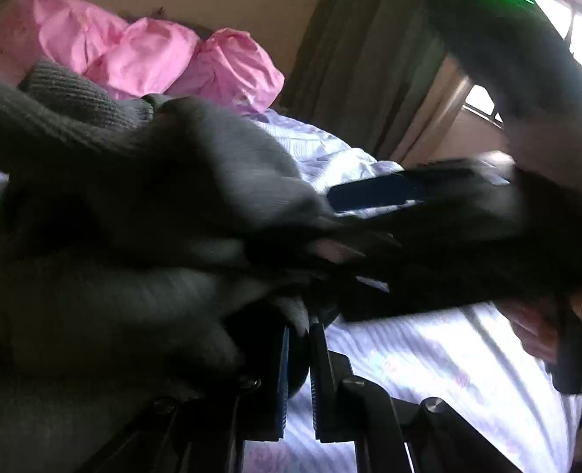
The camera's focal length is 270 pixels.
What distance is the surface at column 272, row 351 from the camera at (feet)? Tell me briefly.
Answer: Estimated at 0.3 feet.
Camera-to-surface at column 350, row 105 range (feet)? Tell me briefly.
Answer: About 4.9 feet.
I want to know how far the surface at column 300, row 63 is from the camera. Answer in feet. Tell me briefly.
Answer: 5.7 feet or so.
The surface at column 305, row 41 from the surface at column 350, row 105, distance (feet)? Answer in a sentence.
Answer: That's roughly 2.4 feet.
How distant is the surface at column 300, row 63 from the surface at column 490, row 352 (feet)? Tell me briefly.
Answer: Approximately 6.9 feet.
